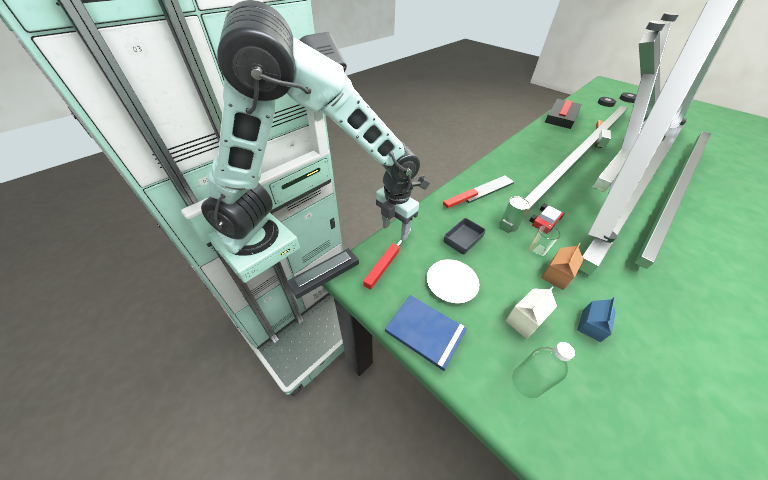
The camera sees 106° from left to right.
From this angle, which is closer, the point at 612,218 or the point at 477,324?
the point at 477,324

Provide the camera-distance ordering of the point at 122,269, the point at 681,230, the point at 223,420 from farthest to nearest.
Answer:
the point at 122,269, the point at 223,420, the point at 681,230

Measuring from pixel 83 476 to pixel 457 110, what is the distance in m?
4.06

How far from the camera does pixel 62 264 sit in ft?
6.16

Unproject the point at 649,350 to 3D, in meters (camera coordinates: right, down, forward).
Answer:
(0.701, 0.292, 0.769)

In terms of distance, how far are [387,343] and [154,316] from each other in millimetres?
1576

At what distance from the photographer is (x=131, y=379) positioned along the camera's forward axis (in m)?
1.42

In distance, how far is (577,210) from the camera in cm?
114.4

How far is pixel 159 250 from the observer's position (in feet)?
6.46

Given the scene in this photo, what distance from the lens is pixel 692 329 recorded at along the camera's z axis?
0.81 m

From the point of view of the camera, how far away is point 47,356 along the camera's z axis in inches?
58.47

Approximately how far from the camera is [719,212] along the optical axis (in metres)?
1.15

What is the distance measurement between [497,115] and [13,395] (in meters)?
4.35

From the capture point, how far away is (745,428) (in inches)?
25.67

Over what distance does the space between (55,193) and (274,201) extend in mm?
2747

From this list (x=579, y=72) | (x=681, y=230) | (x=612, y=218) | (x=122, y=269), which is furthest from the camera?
(x=579, y=72)

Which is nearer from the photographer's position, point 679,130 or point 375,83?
point 679,130

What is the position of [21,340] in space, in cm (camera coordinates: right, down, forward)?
(-191.5, 53.1, 153.8)

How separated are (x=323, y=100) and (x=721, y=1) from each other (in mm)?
1012

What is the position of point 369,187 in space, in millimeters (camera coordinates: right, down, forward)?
(-124, -448, 2484)

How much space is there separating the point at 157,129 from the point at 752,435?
4.836 ft

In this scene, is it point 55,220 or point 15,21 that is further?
point 55,220

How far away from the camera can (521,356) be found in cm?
75.1
